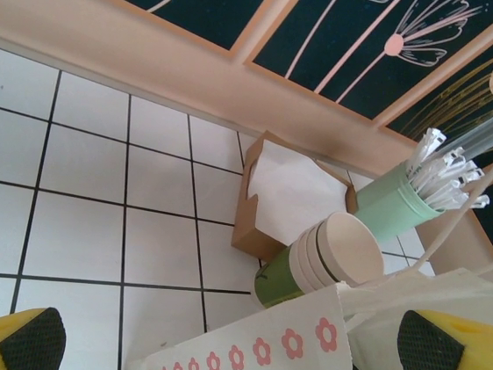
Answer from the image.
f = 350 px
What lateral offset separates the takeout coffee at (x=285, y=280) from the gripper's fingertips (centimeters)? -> 6.6 cm right, approximately.
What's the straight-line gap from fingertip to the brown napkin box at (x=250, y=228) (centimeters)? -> It's 37.0 cm.
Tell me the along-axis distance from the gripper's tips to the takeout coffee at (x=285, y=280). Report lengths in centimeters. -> Approx. 24.9 cm.
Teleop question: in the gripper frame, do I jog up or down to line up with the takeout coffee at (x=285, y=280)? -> You'd move down.
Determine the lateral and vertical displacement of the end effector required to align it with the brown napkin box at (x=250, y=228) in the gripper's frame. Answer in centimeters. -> Shift 2.9 cm right and 16.8 cm down.
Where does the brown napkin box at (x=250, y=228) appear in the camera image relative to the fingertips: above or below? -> The brown napkin box at (x=250, y=228) appears above the fingertips in the camera image.
